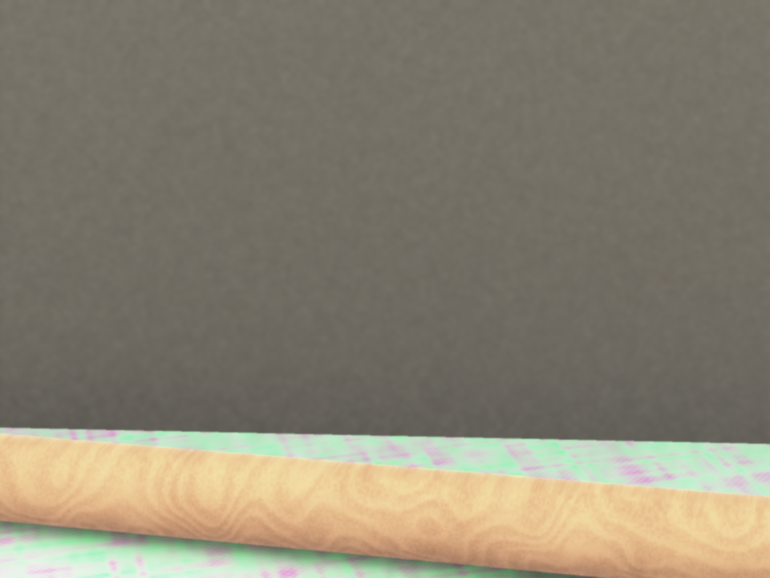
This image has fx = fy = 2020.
[INFO] the spot at <443, 474> depth (from camera): 53.7cm
[INFO] the spot at <373, 274> depth value: 61.7cm
[INFO] depth reading for the spot at <342, 63>: 59.8cm
[INFO] the spot at <51, 362> depth estimate: 64.0cm
[INFO] distance between the spot at <345, 510> and the spot at <485, 324>: 10.3cm
[INFO] depth order the spot at <345, 510> vs the spot at <485, 324> - farther: The spot at <485, 324>
[INFO] the spot at <313, 235> camera range: 61.5cm
